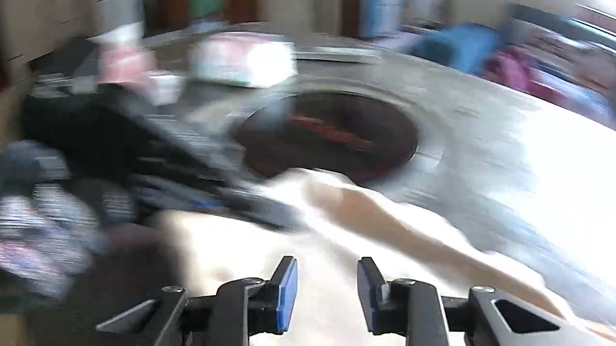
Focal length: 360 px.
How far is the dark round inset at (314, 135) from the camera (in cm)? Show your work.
True size ≈ 21.2 cm
Edges: (232, 129), (418, 143)
Size in pixels = sqrt((418 - 232)^2 + (143 - 129)^2) = 187 px
Distance = focal length * true size / size in pixels = 360 * 21.2 / 187 = 40.8 cm
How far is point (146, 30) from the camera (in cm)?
408.4
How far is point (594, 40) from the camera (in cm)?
130.5
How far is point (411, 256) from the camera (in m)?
0.23
